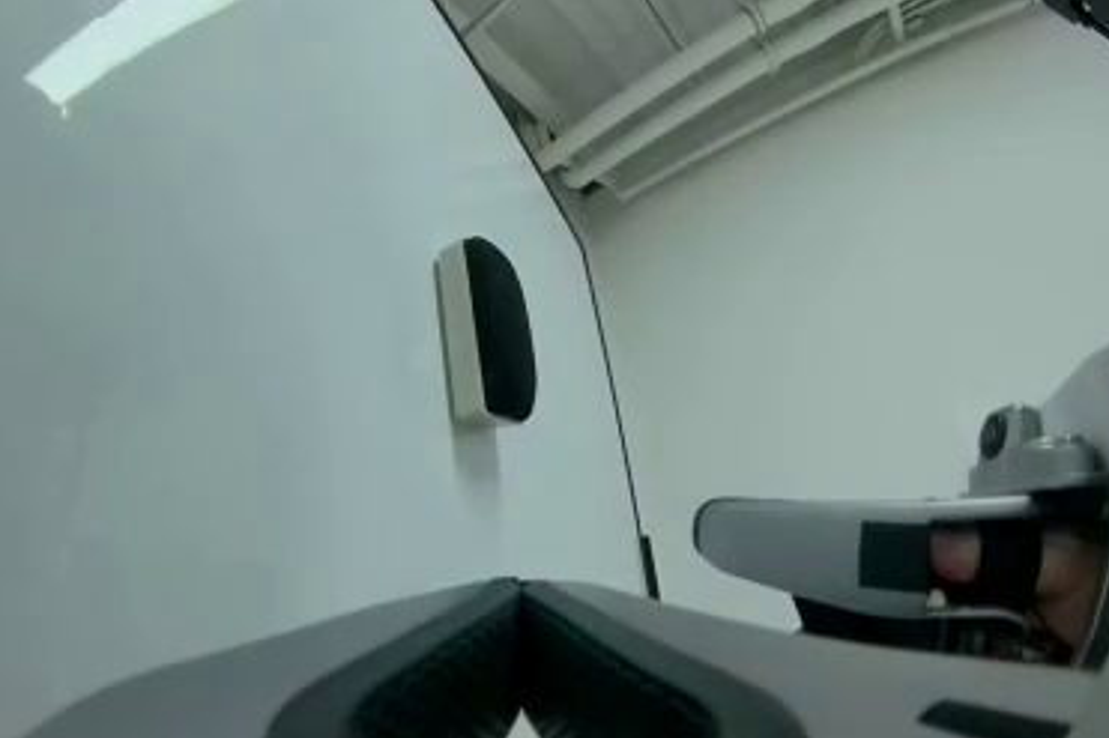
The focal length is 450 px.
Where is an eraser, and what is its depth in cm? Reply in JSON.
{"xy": [485, 333], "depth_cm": 25.1}
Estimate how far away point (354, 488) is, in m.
0.172
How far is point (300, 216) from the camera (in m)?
0.180
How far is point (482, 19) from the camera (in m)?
1.283
